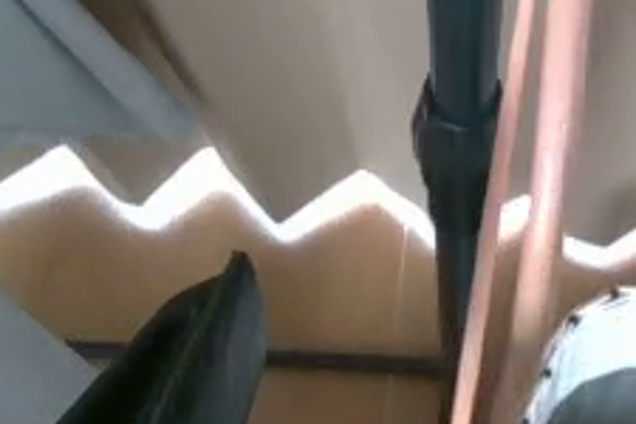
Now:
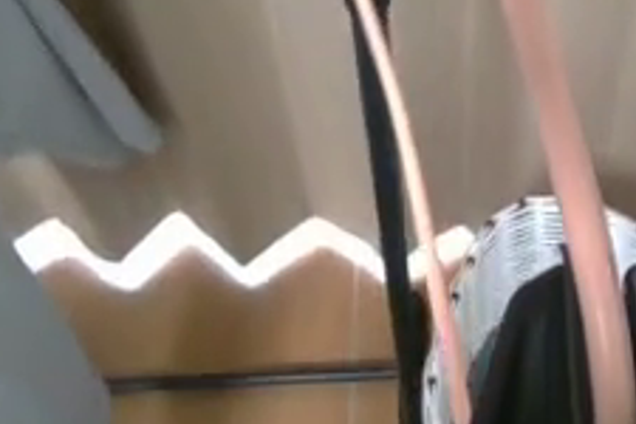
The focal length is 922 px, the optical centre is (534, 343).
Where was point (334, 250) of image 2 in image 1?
[382, 208]
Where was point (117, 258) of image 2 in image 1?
[134, 200]
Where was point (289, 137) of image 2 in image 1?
[342, 118]
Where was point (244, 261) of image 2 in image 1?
[278, 217]
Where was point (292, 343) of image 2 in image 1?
[328, 316]
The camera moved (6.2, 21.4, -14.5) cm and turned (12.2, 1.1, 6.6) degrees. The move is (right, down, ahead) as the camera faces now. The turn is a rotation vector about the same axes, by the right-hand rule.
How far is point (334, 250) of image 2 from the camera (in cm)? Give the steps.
Match in image 1: (382, 208)
Lens distortion: small
Corrected for the turn = (382, 208) rotated by (-12.2, -1.1, -6.6) degrees = (362, 424)
Disparity in y = 424 − 250 = 174 px
Pixels from centre = 424 − 343 = 81 px
Depth = (focal length × move down − pixels from centre × move ahead) / disparity = (922 × 21.4 − 81 × (-14.5)) / 174 = (19730.8 − (-1174.5)) / 174 = 20905.3 / 174 = 120.1 cm
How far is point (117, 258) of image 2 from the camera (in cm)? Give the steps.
Match in image 1: (134, 200)
Lens distortion: small
Corrected for the turn = (134, 200) rotated by (-12.2, -1.1, -6.6) degrees = (112, 445)
Disparity in y = 445 − 258 = 187 px
Pixels from centre = 445 − 343 = 102 px
Depth = (focal length × move down − pixels from centre × move ahead) / disparity = (922 × 21.4 − 102 × (-14.5)) / 187 = (19730.8 − (-1479)) / 187 = 21209.8 / 187 = 113.4 cm
